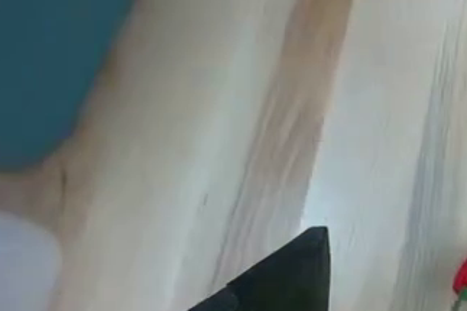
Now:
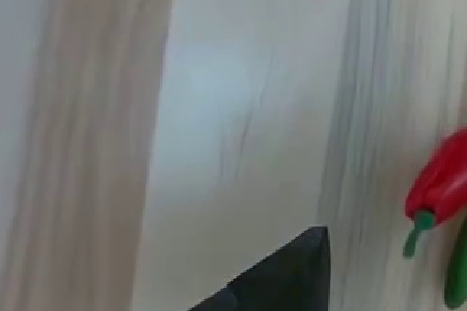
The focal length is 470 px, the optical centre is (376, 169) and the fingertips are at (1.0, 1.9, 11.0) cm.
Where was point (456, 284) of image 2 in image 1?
out of view
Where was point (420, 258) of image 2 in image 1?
out of view
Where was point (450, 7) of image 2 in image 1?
out of view
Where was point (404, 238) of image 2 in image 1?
[451, 304]
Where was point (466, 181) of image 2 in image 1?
out of view
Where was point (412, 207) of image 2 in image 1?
[457, 285]
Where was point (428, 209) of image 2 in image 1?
out of view
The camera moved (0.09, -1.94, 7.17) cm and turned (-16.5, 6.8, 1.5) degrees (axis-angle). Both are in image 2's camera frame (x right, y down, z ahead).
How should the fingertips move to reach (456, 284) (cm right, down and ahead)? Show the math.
Match in image 1: out of view, so can't triangulate
Depth ~ 12.3 cm
Right of the camera = (x - centre x) * depth / focal length = (456 - 376) * 12.3 / 470 = 2.1 cm
Down from the camera = (y - centre y) * depth / focal length = (284 - 169) * 12.3 / 470 = 3.0 cm
Offset = (right, down, depth) - fingertips = (2.1, 3.0, 12.3) - (1.0, 1.9, 11.0) = (1.1, 1.1, 1.3) cm
If I closed now, would that point be between the fingertips? maybe
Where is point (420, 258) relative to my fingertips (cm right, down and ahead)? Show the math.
Match in image 1: out of view, so can't triangulate
Depth ~ 12.9 cm
Right of the camera = (x - centre x) * depth / focal length = (420 - 376) * 12.9 / 470 = 1.2 cm
Down from the camera = (y - centre y) * depth / focal length = (258 - 169) * 12.9 / 470 = 2.4 cm
Offset = (right, down, depth) - fingertips = (1.2, 2.4, 12.9) - (1.0, 1.9, 11.0) = (0.2, 0.5, 1.9) cm
If I closed now, would that point be between the fingertips? no
